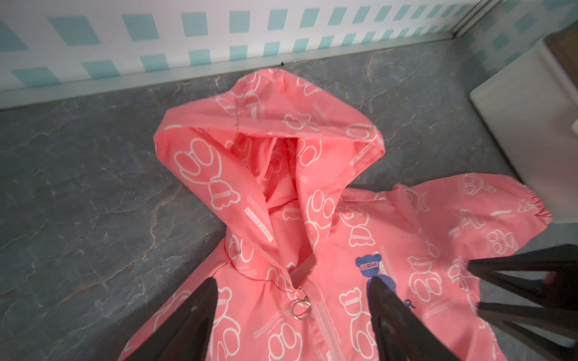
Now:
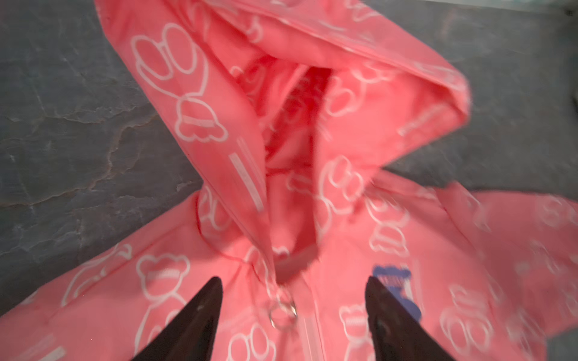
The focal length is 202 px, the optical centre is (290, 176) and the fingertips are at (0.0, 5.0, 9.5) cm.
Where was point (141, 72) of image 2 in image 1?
[183, 174]
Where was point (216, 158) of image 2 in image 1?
[236, 214]
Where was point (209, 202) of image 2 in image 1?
[236, 244]
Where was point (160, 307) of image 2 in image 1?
[217, 327]
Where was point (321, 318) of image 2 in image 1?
[327, 304]
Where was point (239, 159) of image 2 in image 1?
[251, 211]
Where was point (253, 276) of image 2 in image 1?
[274, 288]
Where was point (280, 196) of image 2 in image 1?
[281, 226]
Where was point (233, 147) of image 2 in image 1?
[246, 203]
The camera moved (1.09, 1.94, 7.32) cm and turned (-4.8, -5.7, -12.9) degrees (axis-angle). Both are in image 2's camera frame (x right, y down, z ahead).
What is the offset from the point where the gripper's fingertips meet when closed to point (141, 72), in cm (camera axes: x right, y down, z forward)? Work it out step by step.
Match in image 1: (183, 174)
Lens distortion: small
Without the rotation = (183, 174) rotated by (4.8, 5.7, 12.9) degrees = (211, 137)
Shift in x = 211 - 141 = 70 px
Pixels from centre = 211 - 290 = -79 px
Depth = (focal length * move right - pixels from centre * move ahead) / shift = (202 * 1.09 - (-79) * 7.32) / 70 = (220.18 - (-578.28)) / 70 = 798.46 / 70 = 11.4 cm
Right of the camera ≈ -8.4 cm
Down from the camera ≈ -5.5 cm
From the fingertips = (right, down, depth) - fingertips = (-8.4, -5.5, 11.4) - (0.0, 5.0, 9.5) = (-8.4, -10.5, 1.9) cm
Between the fingers? no
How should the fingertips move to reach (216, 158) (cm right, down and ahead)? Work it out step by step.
Match in image 1: (236, 214)
Lens distortion: small
Without the rotation = (236, 214) rotated by (4.8, 5.7, 12.9) degrees = (252, 186)
Shift in x = 252 - 216 = 36 px
Pixels from centre = 252 - 290 = -38 px
Depth = (focal length * move right - pixels from centre * move ahead) / shift = (202 * 1.09 - (-38) * 7.32) / 36 = (220.18 - (-278.16)) / 36 = 498.34 / 36 = 13.8 cm
Right of the camera = (x - centre x) * depth / focal length = (216 - 290) * 13.8 / 202 = -5.1 cm
Down from the camera = (y - centre y) * depth / focal length = (158 - 176) * 13.8 / 202 = -1.2 cm
From the fingertips = (right, down, depth) - fingertips = (-5.1, -1.2, 13.8) - (0.0, 5.0, 9.5) = (-5.1, -6.2, 4.3) cm
Between the fingers? no
